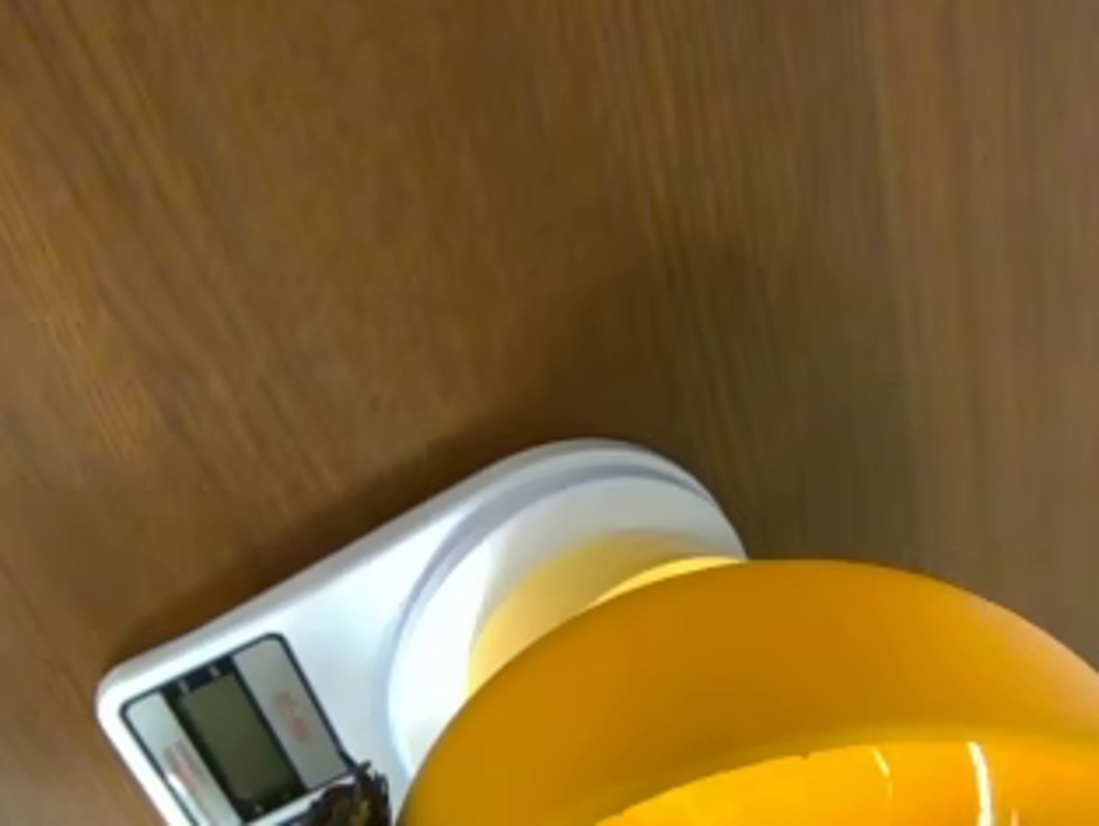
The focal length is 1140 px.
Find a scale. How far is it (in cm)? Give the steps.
Position in the image: (306, 691)
Opposite edges: (157, 811), (645, 452)
Size in pixels = sqrt((645 - 157)**2 + (811 - 452)**2) = 606 px
True size ~ 20.2 cm
Depth = focal length * true size / size in pixels = 1140 * 20.2 / 606 = 38.0 cm
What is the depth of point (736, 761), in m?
0.07
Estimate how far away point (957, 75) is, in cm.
42.2
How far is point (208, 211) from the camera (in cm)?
32.4
